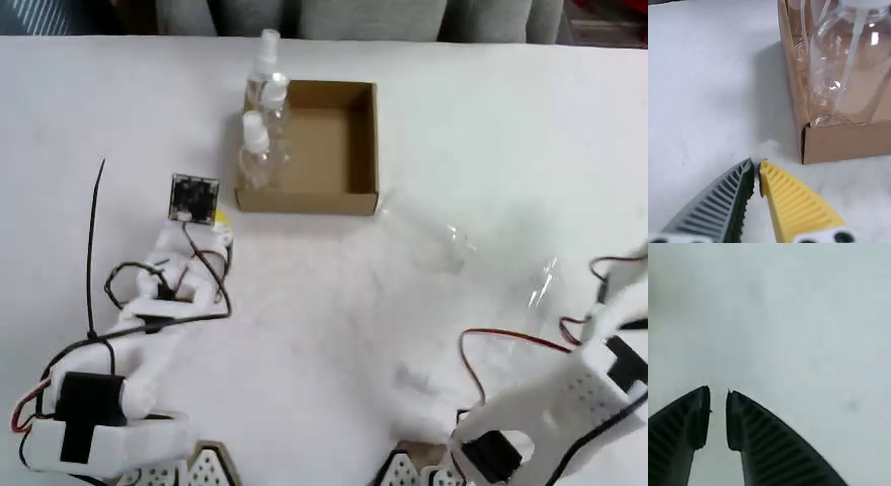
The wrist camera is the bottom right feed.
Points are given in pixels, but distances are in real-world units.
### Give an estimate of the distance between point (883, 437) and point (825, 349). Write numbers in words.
Sixty millimetres

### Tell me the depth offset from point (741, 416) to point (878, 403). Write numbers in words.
Sixty-five millimetres

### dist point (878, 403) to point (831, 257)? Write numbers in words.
Seventy-five millimetres

